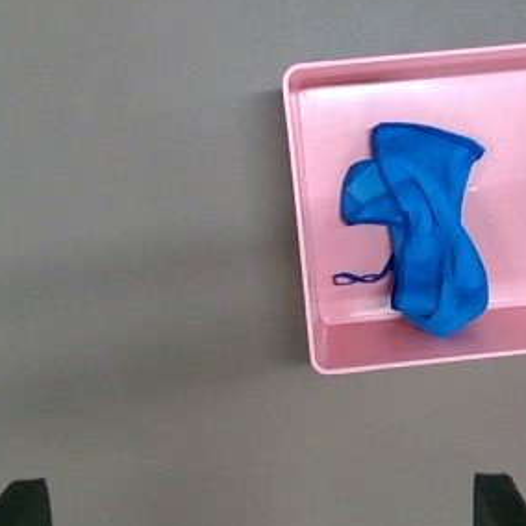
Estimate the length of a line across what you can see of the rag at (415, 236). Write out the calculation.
Physical size ≈ 16.7 cm
Opposite edges: (409, 321), (423, 125)
Size in the image = sqrt((423 - 409)^2 + (321 - 125)^2) = 196 px
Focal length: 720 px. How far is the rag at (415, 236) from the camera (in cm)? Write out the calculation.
Depth = focal length * physical size / size in the image = 720 * 16.7 / 196 = 61.3 cm
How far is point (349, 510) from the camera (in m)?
0.69
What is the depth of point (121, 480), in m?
0.68
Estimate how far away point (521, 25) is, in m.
0.61
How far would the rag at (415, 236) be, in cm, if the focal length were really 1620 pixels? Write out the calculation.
Depth = focal length * physical size / size in the image = 1620 * 16.7 / 196 = 138.0 cm
